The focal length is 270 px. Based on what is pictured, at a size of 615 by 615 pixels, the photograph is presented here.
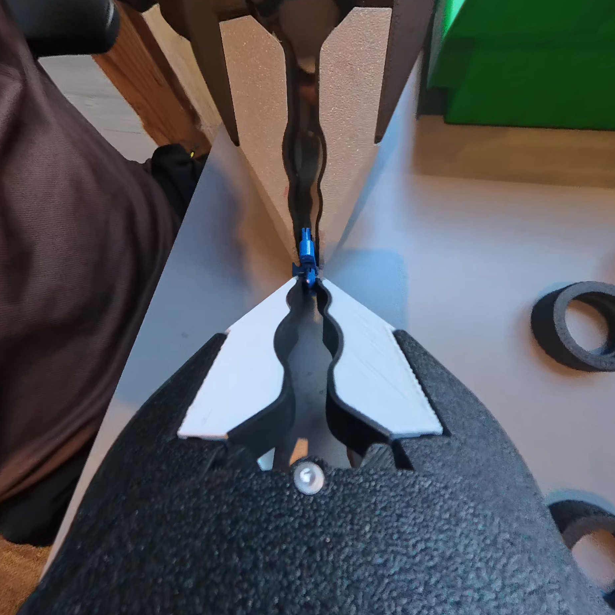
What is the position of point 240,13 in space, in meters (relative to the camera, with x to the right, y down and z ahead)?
(-0.025, -0.109, 0.100)

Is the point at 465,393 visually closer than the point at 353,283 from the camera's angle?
Yes

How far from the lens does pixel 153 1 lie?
0.722ft

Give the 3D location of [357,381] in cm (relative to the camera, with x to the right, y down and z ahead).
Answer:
(1.5, 2.1, 7.7)

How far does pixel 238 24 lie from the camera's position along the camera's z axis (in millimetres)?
101

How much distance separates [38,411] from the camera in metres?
0.157

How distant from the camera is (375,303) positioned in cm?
15.2

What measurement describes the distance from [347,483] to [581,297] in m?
0.160

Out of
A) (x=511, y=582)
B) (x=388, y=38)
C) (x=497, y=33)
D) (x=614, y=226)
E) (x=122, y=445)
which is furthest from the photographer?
(x=614, y=226)

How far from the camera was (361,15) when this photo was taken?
0.094 metres

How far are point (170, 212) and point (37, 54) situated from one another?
257mm

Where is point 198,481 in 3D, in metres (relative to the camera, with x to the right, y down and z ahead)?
(-0.021, 0.033, 0.051)

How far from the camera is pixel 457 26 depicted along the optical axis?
0.120m

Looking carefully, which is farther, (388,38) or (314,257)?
(314,257)

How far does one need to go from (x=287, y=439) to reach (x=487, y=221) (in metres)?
0.167

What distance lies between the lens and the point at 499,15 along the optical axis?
0.114 metres

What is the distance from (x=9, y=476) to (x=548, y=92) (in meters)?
0.376

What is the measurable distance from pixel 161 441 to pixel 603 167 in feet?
0.828

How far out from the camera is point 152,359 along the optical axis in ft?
0.529

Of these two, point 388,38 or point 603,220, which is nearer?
point 388,38

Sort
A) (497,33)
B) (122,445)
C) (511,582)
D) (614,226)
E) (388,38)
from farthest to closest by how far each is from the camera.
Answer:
(614,226), (497,33), (388,38), (122,445), (511,582)

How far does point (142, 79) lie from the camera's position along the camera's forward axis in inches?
22.97

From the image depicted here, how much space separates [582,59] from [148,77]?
2.447 feet
